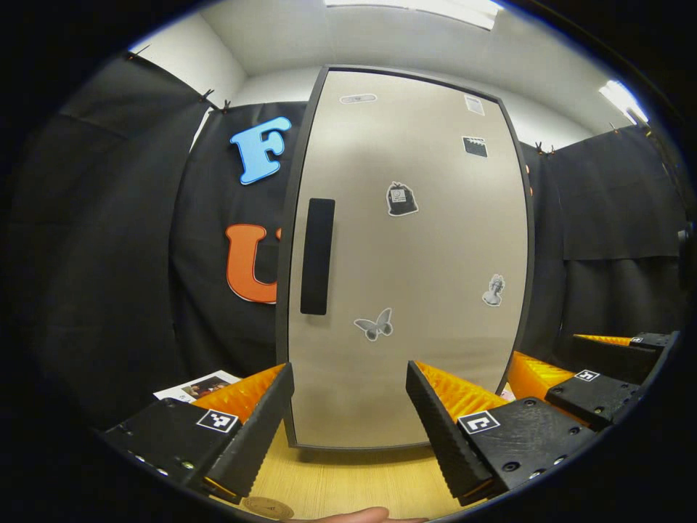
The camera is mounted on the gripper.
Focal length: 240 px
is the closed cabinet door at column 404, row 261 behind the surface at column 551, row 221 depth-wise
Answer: No
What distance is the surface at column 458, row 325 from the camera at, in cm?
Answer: Around 26.4 cm
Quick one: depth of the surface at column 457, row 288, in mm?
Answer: Around 266 mm
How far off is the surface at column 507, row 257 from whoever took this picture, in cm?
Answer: Around 26.7 cm
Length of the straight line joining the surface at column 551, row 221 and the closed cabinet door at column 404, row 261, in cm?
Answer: Around 105.1 cm
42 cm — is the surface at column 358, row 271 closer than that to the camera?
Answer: Yes
